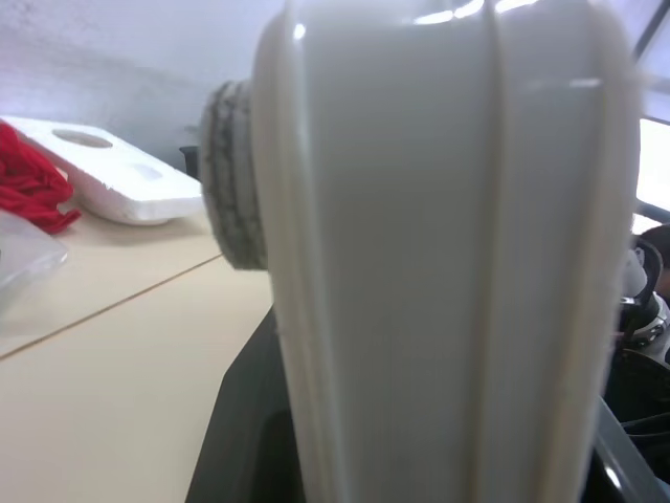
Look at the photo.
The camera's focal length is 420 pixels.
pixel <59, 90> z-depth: 52.2 centimetres.
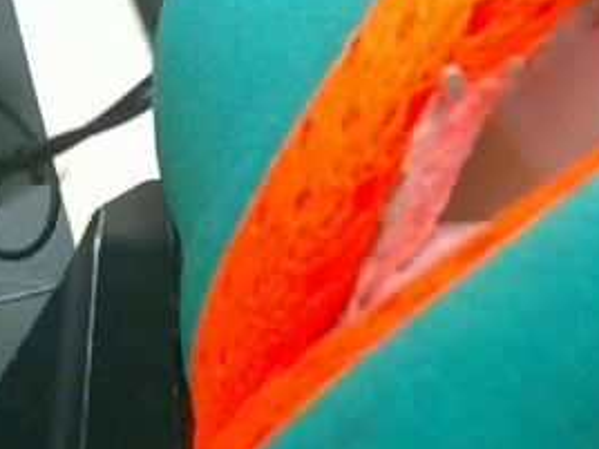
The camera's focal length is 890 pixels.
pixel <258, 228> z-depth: 6.0 centimetres.
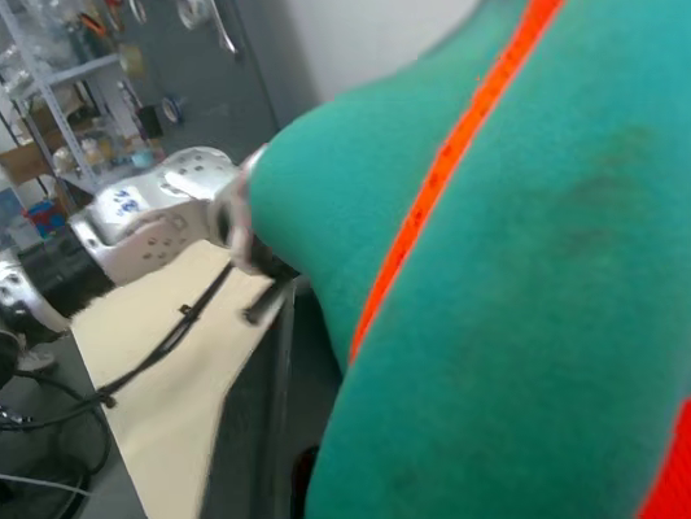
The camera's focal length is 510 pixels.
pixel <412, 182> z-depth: 6.5 centimetres.
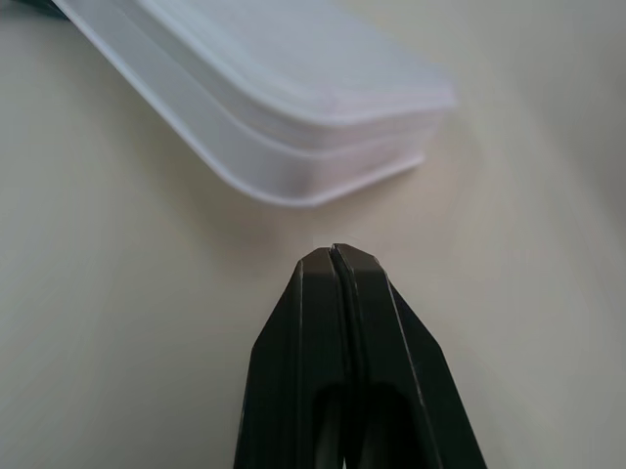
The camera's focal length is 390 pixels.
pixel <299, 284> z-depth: 7.1 centimetres.
